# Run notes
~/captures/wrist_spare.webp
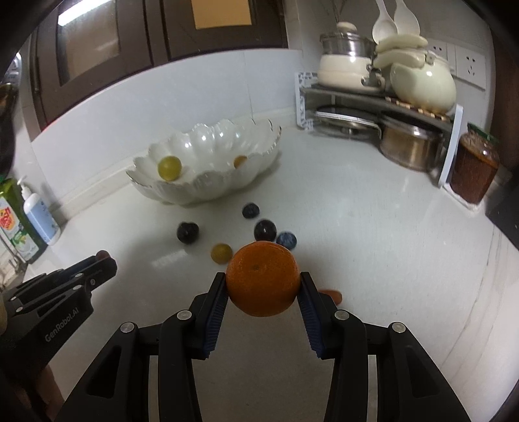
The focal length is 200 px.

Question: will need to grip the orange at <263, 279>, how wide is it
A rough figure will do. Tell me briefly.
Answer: 0.04 m

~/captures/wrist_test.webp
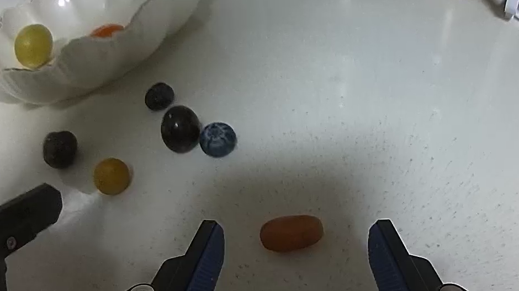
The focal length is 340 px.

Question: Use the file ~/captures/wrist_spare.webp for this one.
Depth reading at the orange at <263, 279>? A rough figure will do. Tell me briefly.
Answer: That's 0.10 m.

